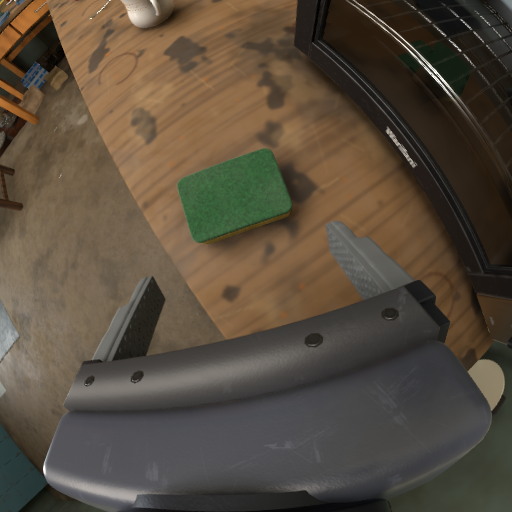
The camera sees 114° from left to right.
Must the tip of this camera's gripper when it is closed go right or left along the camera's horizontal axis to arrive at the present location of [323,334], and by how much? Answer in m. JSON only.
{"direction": "right", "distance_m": 0.026}

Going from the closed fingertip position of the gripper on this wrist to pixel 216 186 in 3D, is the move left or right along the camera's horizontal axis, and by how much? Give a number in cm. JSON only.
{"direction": "left", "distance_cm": 2.6}

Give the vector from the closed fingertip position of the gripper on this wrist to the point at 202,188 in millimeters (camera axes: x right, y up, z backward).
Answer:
(-39, 66, -69)

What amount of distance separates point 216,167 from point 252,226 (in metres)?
0.064

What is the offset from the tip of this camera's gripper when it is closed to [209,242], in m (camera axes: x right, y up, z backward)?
(-0.034, 0.018, -0.086)

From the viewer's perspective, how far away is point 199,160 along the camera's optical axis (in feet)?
0.845

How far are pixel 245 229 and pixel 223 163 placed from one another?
0.213ft

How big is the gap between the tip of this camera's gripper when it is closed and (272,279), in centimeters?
10.1

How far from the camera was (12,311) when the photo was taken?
1243 mm

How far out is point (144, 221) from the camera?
1170mm

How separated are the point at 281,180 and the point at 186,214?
0.297 ft

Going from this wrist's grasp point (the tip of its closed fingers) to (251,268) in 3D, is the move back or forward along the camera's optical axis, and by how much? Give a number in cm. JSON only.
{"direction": "forward", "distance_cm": 9.7}

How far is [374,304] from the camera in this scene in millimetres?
63

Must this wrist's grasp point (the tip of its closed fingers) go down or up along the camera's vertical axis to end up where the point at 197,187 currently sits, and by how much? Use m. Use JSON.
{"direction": "up", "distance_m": 0.067}

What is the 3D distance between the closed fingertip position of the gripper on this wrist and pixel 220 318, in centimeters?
11.8

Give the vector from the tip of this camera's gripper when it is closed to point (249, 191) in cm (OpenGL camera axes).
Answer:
(0.4, 6.2, -6.6)

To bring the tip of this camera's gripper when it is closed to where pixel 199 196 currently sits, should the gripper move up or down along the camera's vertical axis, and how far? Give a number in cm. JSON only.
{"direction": "up", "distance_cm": 5.9}

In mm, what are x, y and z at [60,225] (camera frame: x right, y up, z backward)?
(-1158, 181, -1209)

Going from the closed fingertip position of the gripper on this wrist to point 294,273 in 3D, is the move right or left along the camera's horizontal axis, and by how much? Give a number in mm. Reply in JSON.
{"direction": "right", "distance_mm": 48}

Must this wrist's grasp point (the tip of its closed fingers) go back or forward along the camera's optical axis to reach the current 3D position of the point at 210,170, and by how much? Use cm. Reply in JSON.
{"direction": "forward", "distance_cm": 6.8}
